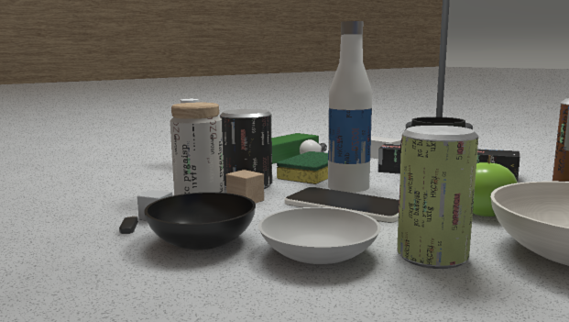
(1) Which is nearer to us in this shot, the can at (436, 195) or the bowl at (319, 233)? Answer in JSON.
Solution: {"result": "can"}
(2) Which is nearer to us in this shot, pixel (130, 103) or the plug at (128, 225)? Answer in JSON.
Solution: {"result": "plug at (128, 225)"}
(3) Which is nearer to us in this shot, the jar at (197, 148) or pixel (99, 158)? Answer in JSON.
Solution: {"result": "jar at (197, 148)"}
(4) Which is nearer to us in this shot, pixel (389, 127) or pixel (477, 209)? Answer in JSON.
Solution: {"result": "pixel (477, 209)"}
